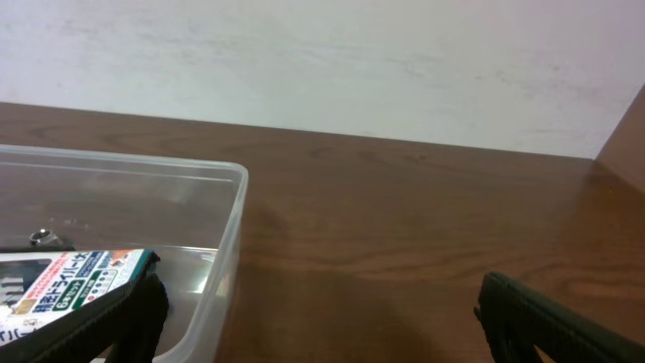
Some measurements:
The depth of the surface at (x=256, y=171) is 47.2 cm.
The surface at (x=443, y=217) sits 42.3 cm from the camera.
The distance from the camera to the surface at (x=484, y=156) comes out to 59.1 cm.
